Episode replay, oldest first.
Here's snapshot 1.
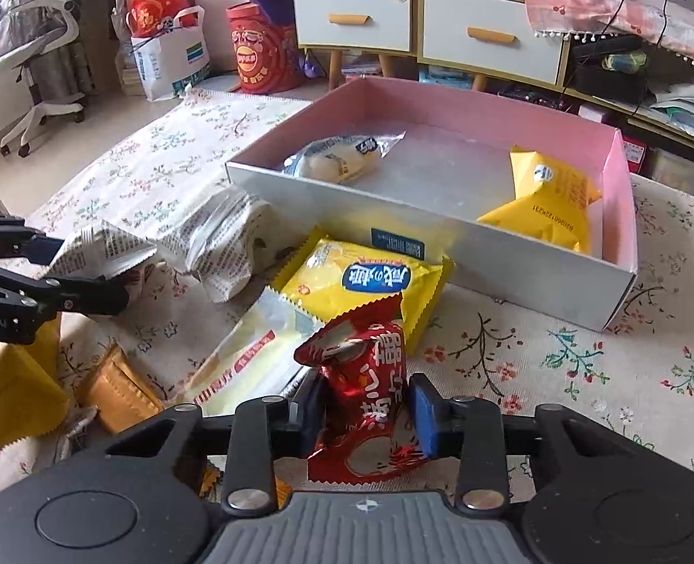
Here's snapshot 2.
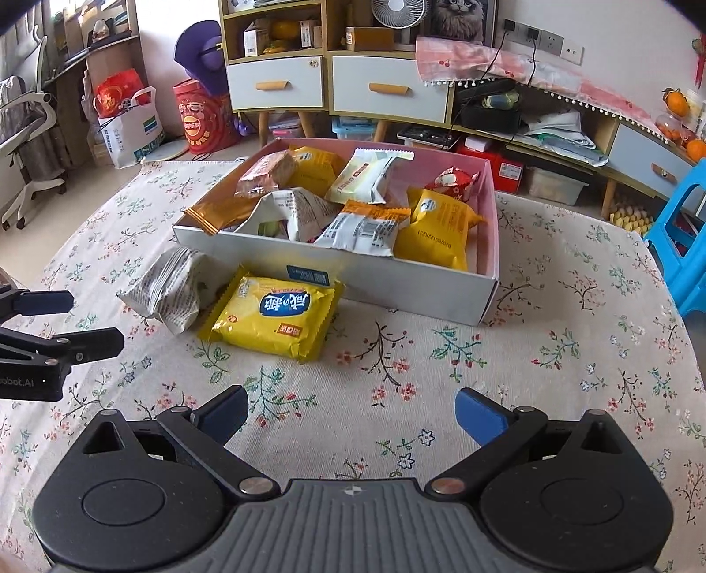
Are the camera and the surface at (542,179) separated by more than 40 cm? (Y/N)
Y
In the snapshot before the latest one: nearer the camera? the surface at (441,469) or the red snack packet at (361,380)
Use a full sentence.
Of the red snack packet at (361,380) and the surface at (441,469), the one nearer the lens is the red snack packet at (361,380).
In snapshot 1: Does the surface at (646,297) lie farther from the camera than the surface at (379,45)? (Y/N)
N
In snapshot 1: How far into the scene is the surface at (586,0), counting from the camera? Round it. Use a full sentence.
The image puts the surface at (586,0) at a depth of 64 cm.
